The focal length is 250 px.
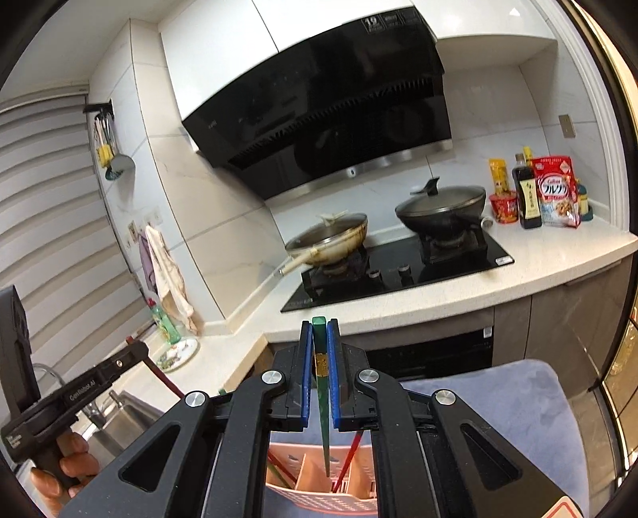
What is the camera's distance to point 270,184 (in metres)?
1.047

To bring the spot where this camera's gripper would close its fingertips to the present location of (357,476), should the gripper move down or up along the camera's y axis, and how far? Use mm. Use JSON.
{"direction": "down", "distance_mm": 229}

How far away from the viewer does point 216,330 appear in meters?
0.822

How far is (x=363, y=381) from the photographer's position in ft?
0.245

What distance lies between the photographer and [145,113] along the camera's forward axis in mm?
573

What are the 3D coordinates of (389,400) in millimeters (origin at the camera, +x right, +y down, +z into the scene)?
(21, 40, 65)

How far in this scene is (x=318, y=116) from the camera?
0.733 metres

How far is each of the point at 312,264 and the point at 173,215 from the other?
499 mm

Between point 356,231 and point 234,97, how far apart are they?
62.0 cm

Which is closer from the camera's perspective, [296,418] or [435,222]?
[296,418]

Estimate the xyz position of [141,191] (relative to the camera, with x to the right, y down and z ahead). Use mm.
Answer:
(-643, -274, 686)

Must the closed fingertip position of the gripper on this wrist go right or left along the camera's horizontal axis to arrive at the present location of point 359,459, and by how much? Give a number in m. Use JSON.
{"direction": "right", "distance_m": 0.046}

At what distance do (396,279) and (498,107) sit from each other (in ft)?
3.005

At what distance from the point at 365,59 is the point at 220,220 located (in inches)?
29.69

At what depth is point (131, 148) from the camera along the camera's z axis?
0.622m

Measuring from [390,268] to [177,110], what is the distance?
1.030 m

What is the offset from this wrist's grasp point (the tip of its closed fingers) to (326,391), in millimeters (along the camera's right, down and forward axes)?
(2, 36, 3)

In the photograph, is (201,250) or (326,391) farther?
(201,250)

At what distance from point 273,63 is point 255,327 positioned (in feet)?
2.810

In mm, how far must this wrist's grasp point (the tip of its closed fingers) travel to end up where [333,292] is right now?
689

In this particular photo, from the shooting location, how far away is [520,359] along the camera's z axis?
54.2 cm

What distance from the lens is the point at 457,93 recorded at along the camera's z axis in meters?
0.736

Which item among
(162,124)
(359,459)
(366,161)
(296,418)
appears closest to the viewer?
(296,418)

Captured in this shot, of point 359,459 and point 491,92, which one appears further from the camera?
point 491,92

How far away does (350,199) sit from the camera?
42.89 inches

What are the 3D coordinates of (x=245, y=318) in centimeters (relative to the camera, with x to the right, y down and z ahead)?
(-27.9, 18.8, 87.4)

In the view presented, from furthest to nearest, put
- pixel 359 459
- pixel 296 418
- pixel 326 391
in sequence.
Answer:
1. pixel 359 459
2. pixel 326 391
3. pixel 296 418
